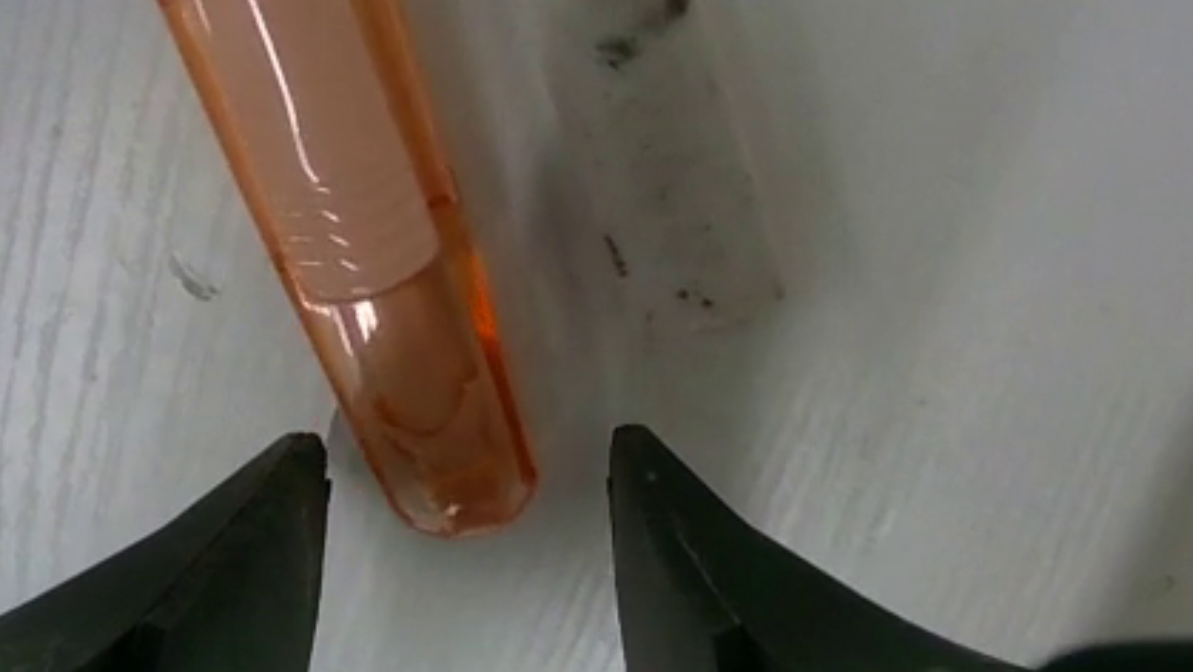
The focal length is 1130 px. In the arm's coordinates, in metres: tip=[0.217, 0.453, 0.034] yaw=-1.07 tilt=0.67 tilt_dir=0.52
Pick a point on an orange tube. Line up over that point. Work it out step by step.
Orange tube: at (337, 203)
Where the gripper would land: (467, 455)
Gap right in the image: about -0.014 m
Gap up in the image: about 0.034 m
Image right, in the arm's axes = (cos(yaw), sin(yaw)) = (cos(-1.07), sin(-1.07)) = (0.480, -0.877)
Image up, in the arm's axes = (-sin(yaw), cos(yaw)) = (0.877, 0.480)
Move = gap right * image right + gap up * image up = -0.014 * (0.480, -0.877) + 0.034 * (0.877, 0.480) = (0.023, 0.029) m
Target = tip + move = (0.217, 0.453) + (0.023, 0.029) = (0.240, 0.482) m
Distance to move = sqrt(0.023^2 + 0.029^2) = 0.037 m
Lined up before moving (within 0.02 m)? 0.037 >= 0.02, so no
